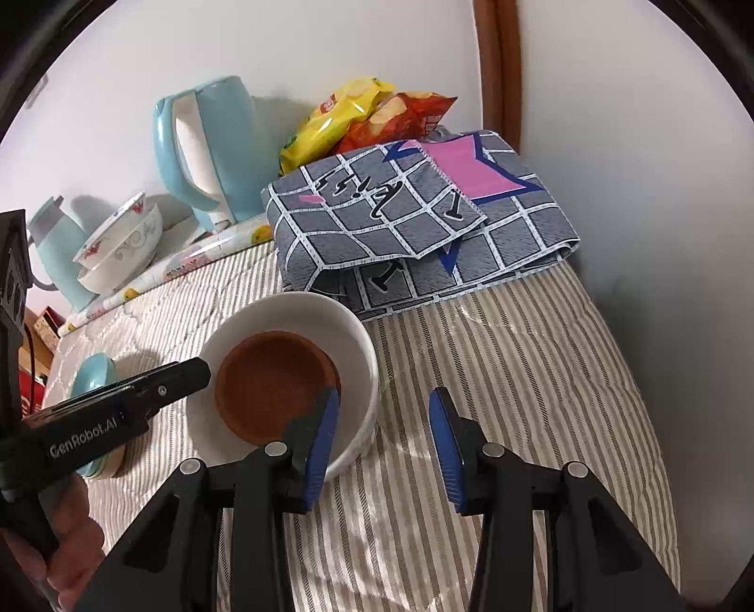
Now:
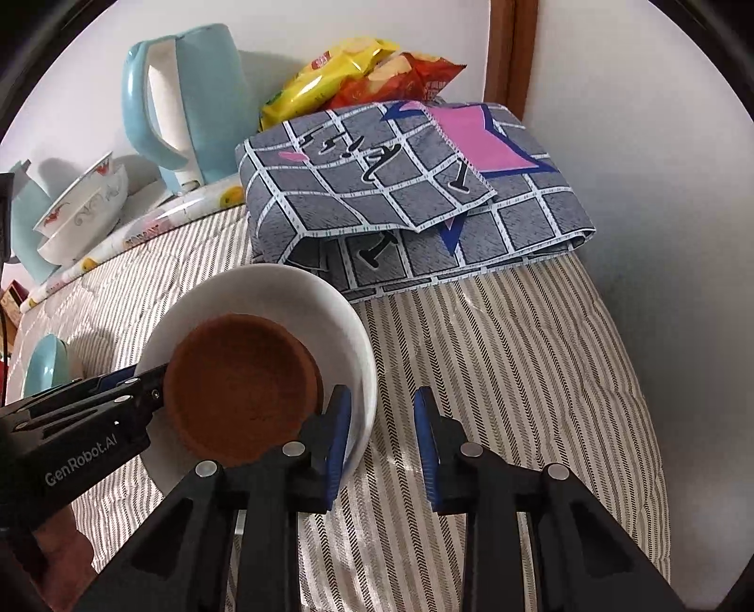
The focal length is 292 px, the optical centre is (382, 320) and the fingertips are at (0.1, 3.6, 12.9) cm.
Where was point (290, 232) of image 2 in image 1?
[312, 266]
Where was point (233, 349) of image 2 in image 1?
[270, 361]
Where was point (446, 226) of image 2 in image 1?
[445, 250]
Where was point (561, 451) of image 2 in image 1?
[551, 440]
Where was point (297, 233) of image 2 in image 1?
[317, 267]
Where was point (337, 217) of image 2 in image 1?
[349, 252]
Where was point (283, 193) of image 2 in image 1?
[305, 234]
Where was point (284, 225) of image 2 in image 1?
[307, 261]
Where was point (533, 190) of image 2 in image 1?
[520, 210]
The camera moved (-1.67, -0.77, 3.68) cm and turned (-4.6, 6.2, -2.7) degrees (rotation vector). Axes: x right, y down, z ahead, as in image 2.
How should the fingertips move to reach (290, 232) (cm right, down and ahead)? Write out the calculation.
In image 1: (312, 266)
Lens distortion: too large to triangulate
Depth by eye ≈ 13.8 cm
Right of the camera ≈ -4.7 cm
Down from the camera ≈ -4.5 cm
From the fingertips = (right, down, depth) − fingertips = (-4.7, -4.5, 13.8) − (0.1, 3.6, 12.9) = (-4.8, -8.1, 0.9) cm
Between the fingers? no
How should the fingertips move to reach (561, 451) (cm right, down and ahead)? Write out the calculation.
In image 1: (551, 440)
Lens distortion: too large to triangulate
Depth by eye ≈ 13.7 cm
Right of the camera ≈ 10.6 cm
Down from the camera ≈ 7.8 cm
From the fingertips = (right, down, depth) − fingertips = (10.6, 7.8, 13.7) − (0.1, 3.6, 12.9) = (10.5, 4.2, 0.8) cm
Between the fingers? no
